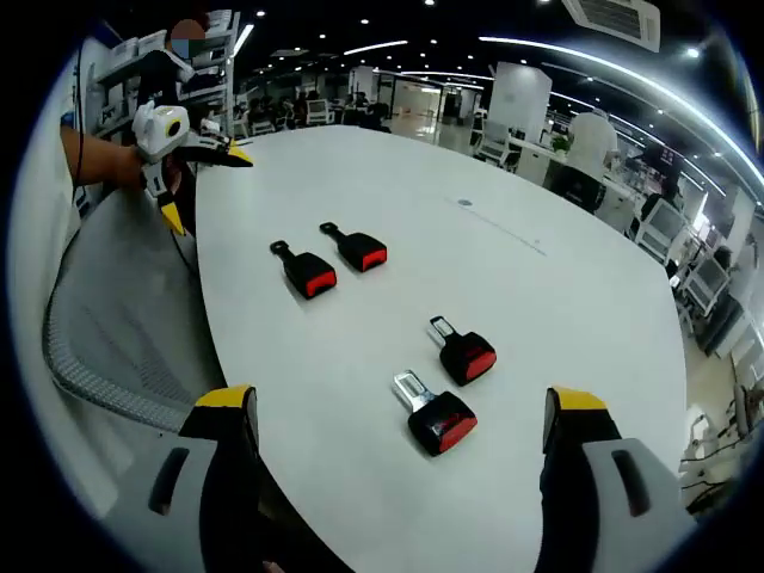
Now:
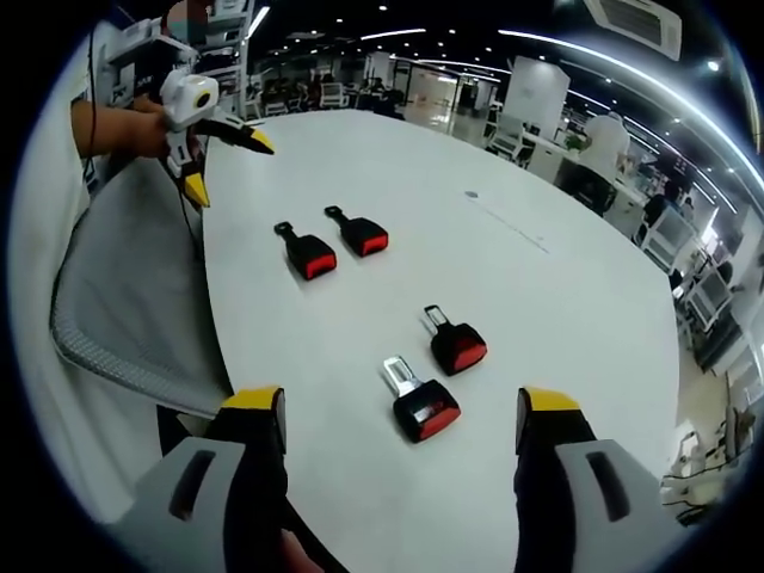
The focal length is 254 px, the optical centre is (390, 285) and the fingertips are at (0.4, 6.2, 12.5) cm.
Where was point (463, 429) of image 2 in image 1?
[481, 437]
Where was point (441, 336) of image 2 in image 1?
[449, 346]
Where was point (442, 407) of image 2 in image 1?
[458, 418]
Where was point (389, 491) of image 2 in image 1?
[409, 503]
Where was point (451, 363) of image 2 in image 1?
[463, 373]
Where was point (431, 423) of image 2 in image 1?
[449, 435]
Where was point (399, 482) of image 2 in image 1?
[420, 496]
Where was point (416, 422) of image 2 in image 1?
[434, 435]
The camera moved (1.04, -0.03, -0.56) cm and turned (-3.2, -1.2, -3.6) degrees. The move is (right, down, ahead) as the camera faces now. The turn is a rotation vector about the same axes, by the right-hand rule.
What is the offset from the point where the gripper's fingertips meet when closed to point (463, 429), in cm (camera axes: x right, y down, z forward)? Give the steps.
Same point in image 1: (481, 437)
Lens distortion: too large to triangulate
Depth ≈ 21.7 cm
Right of the camera ≈ 7.4 cm
Down from the camera ≈ 14.4 cm
Offset = (right, down, depth) − fingertips = (7.4, 14.4, 21.7) − (0.4, 6.2, 12.5) = (7.0, 8.2, 9.2) cm
If I closed now, would that point be between the fingertips? no
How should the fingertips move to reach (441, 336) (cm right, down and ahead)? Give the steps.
Same point in image 1: (449, 346)
Lens distortion: small
With the camera's turn undone = (449, 346) rotated by (3.2, 1.2, 3.6) degrees = (450, 335)
Disparity in x = 450 − 441 = 9 px, too small to triangulate
Depth ≈ 27.6 cm
Right of the camera ≈ 5.7 cm
Down from the camera ≈ 5.7 cm
Offset = (right, down, depth) − fingertips = (5.7, 5.7, 27.6) − (0.4, 6.2, 12.5) = (5.3, -0.5, 15.1) cm
If I closed now, would that point be between the fingertips? no
